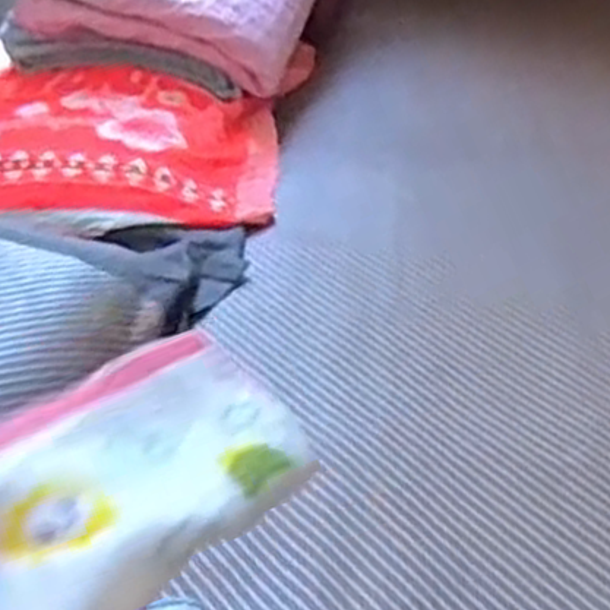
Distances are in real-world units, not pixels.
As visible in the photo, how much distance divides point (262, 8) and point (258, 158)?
22.3 centimetres

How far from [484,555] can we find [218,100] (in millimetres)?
769

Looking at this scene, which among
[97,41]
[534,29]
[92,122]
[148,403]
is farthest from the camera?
[534,29]

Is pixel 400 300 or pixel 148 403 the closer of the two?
pixel 148 403

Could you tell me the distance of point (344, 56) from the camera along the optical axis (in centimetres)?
159.9

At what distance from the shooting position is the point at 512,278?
1.040 meters

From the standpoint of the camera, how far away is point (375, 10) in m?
1.756

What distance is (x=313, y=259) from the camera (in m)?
1.082

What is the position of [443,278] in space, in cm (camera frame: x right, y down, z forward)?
(13.7, -2.6, 104.1)

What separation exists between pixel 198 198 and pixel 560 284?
40.2cm

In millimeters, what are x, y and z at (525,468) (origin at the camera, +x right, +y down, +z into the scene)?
(175, 130, 836)

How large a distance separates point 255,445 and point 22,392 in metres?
0.341

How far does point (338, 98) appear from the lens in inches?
57.73

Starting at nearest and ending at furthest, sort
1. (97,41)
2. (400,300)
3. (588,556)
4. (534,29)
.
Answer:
1. (588,556)
2. (400,300)
3. (97,41)
4. (534,29)

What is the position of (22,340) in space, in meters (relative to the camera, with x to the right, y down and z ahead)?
(-0.229, 0.028, 0.865)

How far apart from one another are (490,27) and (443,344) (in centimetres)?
96.2

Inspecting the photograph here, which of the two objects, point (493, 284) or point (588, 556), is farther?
point (493, 284)

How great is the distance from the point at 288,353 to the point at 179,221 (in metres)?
0.238

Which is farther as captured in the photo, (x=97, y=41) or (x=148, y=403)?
(x=97, y=41)

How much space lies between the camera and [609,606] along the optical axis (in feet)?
2.390

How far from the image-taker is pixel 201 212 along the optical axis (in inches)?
44.24

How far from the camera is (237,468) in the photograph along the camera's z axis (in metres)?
0.521

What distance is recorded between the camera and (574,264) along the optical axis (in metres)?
1.060
